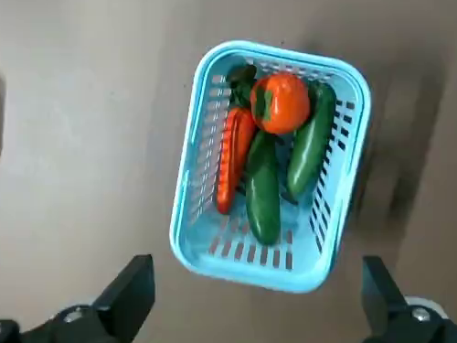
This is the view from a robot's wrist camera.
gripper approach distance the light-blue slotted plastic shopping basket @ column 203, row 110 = 25.8 cm
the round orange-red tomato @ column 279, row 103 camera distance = 45.9 cm
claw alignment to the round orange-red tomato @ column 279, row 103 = 0.6 cm to the right and 5.9 cm up
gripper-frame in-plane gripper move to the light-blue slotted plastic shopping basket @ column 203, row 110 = 8.0 cm to the left and 5.4 cm up
